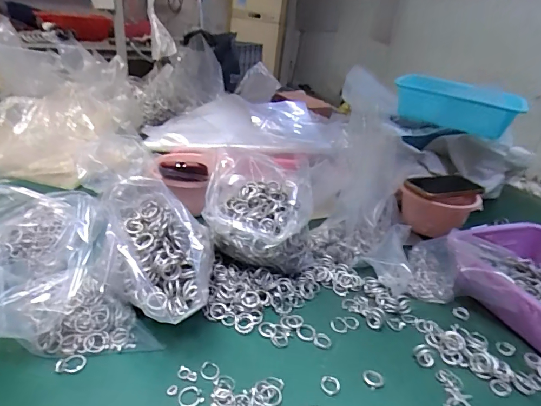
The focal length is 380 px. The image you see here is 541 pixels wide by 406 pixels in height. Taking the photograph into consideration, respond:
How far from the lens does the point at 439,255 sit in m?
0.61

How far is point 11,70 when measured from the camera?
3.759 feet

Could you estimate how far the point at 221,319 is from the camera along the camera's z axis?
493mm

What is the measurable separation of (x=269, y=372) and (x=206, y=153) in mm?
459

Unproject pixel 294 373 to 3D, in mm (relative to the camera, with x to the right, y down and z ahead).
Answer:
(27, 195, 434)

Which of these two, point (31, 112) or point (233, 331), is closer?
point (233, 331)

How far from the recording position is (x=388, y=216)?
31.08 inches

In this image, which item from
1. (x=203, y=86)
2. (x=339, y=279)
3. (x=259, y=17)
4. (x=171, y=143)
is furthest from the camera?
(x=259, y=17)

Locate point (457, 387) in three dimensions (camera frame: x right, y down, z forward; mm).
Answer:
(216, 212, 438)

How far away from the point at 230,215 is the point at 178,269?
5.05 inches

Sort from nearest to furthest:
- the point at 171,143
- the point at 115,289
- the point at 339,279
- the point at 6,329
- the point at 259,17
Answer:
the point at 6,329, the point at 115,289, the point at 339,279, the point at 171,143, the point at 259,17

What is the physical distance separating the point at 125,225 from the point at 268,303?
0.22 meters

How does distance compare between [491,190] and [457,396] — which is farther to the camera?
[491,190]

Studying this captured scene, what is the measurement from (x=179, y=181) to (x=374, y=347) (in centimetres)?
39.8

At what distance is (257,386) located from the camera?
40.8 centimetres

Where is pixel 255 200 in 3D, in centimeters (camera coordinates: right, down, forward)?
(-2.3, -0.4, 56.1)

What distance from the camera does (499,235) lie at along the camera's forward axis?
0.66 meters

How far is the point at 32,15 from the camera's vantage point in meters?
2.32

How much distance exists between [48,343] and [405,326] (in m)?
0.44

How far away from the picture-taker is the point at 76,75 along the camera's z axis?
4.037ft

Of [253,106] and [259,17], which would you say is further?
[259,17]

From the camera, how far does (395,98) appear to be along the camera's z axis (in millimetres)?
795

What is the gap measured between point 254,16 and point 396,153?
1.76 metres
